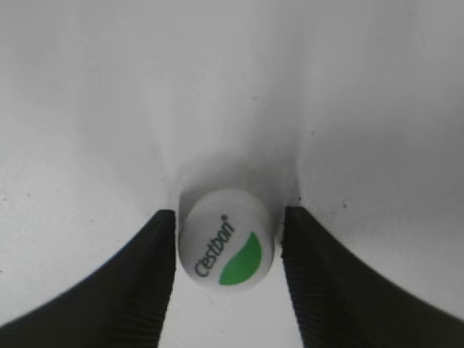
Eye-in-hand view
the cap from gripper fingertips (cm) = 1.5
